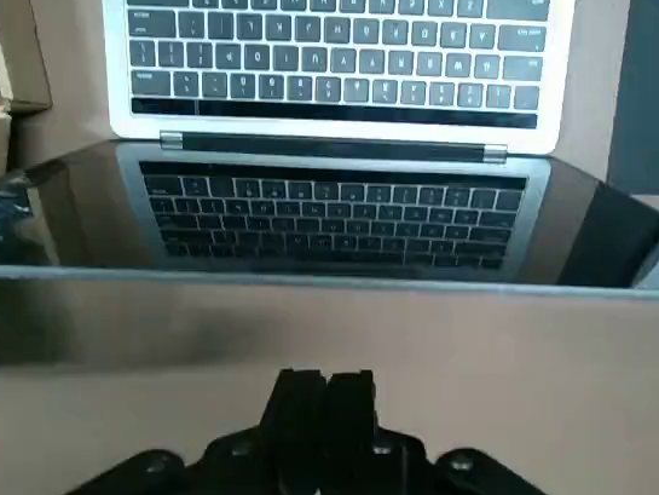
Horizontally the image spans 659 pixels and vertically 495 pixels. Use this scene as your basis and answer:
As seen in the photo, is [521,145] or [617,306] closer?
[521,145]

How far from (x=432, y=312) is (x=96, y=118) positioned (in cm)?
27.7

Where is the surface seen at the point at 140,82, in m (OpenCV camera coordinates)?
(-0.126, -0.110, 0.320)

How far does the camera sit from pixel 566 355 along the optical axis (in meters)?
0.348

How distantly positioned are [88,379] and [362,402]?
0.327m

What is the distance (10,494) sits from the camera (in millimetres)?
405

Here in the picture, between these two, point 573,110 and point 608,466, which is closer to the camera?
point 573,110

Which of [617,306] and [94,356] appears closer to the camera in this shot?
[617,306]

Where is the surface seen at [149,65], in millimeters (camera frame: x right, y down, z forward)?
(-120, -121, 318)

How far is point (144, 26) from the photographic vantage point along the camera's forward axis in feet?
1.025

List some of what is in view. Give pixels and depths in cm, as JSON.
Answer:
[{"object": "keyboard", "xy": [334, 34], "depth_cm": 30.5}]

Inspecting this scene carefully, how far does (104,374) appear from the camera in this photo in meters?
0.375

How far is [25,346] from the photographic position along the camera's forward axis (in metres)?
0.374

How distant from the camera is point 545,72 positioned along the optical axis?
30.2 cm

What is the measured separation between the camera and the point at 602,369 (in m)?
0.349

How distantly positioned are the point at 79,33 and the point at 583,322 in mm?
412

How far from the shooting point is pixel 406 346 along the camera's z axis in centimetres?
35.5

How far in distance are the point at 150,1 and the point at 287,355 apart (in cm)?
26.2
